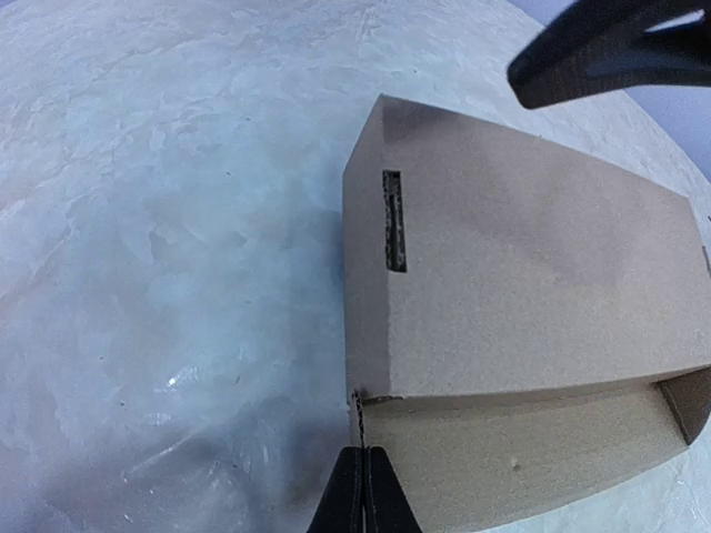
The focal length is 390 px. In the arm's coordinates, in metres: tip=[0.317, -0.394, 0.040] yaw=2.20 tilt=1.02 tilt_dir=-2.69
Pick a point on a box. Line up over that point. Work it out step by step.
Box: at (529, 288)
Spot straight below the gripper: (336, 465)
Error right in the picture ≈ 0.045 m
Error up in the picture ≈ 0.043 m
Picture right, in the arm's axes = (cos(yaw), sin(yaw)) = (cos(2.20), sin(2.20)) = (-0.589, 0.808)
Picture up, in the arm's axes = (-sin(yaw), cos(yaw)) = (-0.808, -0.589)
Move = error right × picture right + error up × picture up = 0.045 × (-0.589, 0.808) + 0.043 × (-0.808, -0.589) = (-0.061, 0.011) m
Goal = tip + move = (0.317, -0.394) + (-0.061, 0.011) = (0.256, -0.383) m
Length of the move = √((-0.061)² + 0.011²) = 0.062 m
Lined up before the move (within 0.02 m)? 0.062 ≥ 0.02, so no
